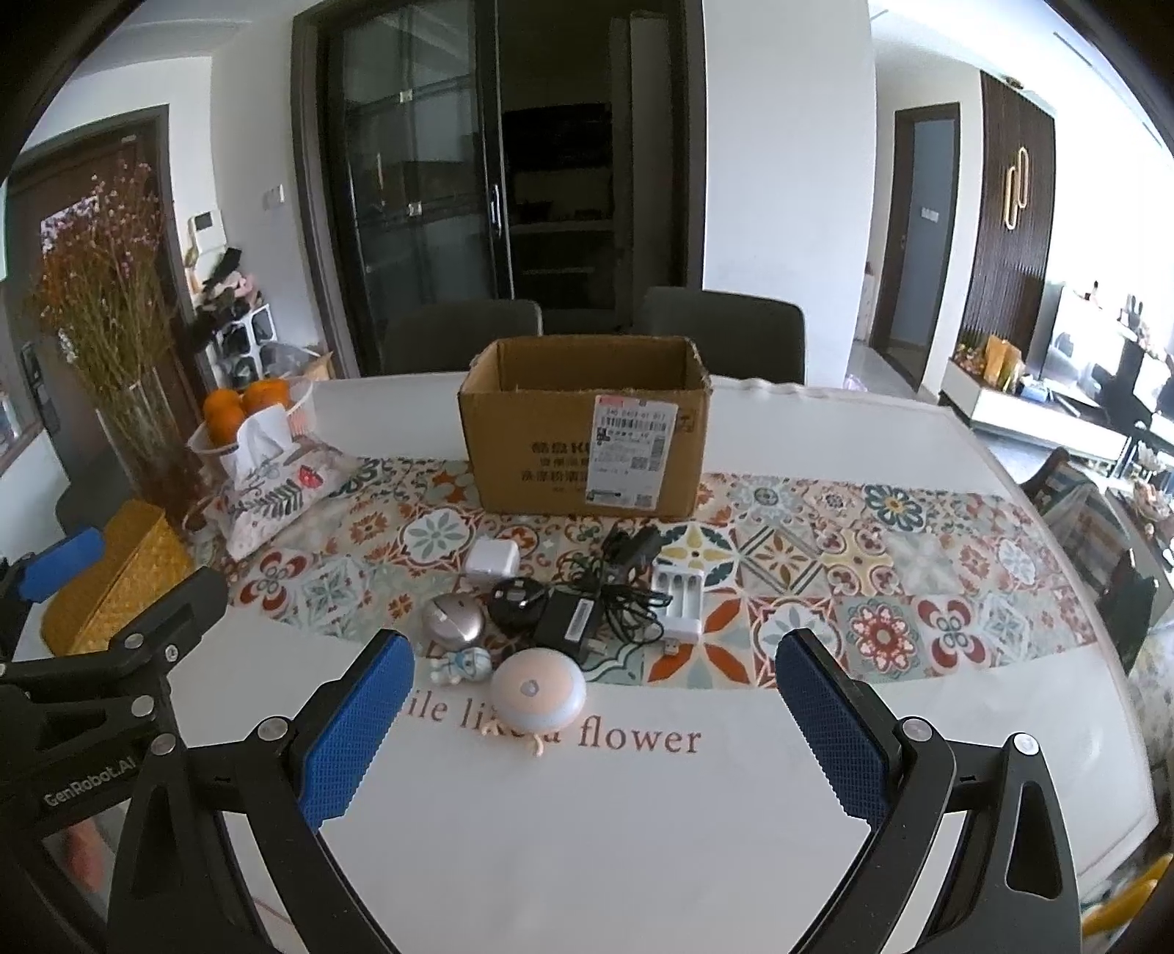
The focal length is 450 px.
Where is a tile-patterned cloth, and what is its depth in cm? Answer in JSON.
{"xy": [910, 584], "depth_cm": 39.6}
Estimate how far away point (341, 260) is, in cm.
153.1
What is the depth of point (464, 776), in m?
0.28
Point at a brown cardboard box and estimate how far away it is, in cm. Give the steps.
Position in the image: (540, 455)
Edges: (462, 420), (705, 428)
Apparent span = √((705 - 462)² + (428 - 420)²) = 243 px
Physical span ≈ 23.2 cm
Depth = focal length · physical span / apparent span = 450 · 23.2 / 243 = 43.0 cm
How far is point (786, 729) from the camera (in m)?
0.30
